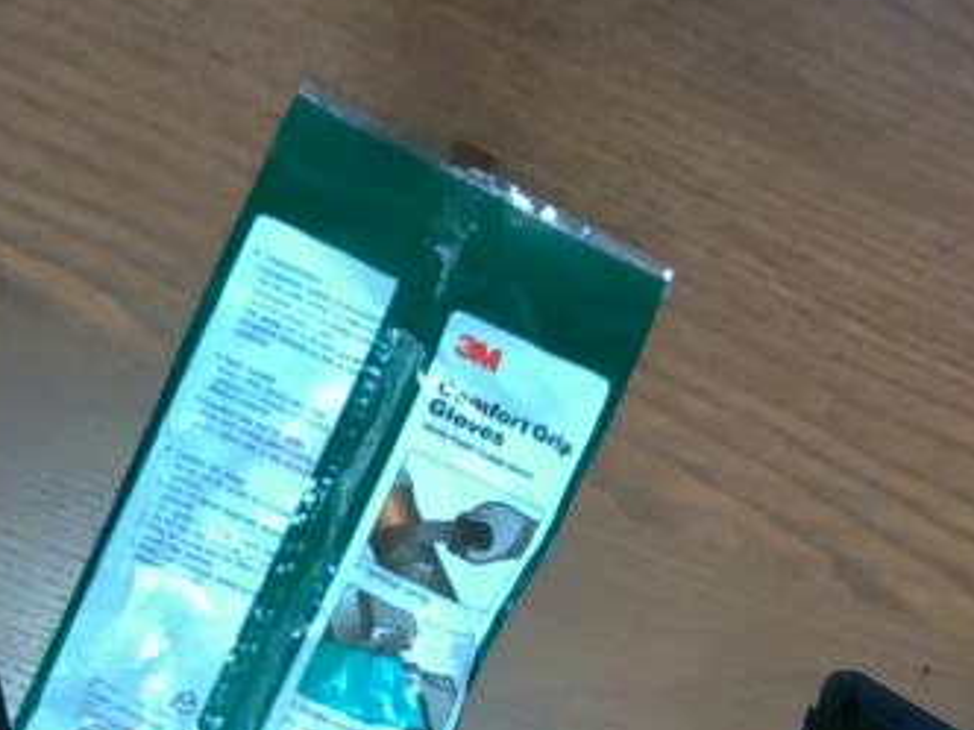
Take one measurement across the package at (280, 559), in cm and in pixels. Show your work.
True span ≈ 12.8 cm
Endpoints: (122, 490), (484, 649)
Apparent span = √((484 - 122)² + (649 - 490)²) = 395 px
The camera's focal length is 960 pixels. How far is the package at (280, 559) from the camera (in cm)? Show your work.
Distance = focal length × true span / apparent span = 960 × 12.8 / 395 = 31.1 cm
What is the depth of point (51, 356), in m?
0.312
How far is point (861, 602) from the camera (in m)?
0.336
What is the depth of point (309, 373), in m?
0.306
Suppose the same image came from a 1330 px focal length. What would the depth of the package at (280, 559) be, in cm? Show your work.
Distance = focal length × true span / apparent span = 1330 × 12.8 / 395 = 43.1 cm
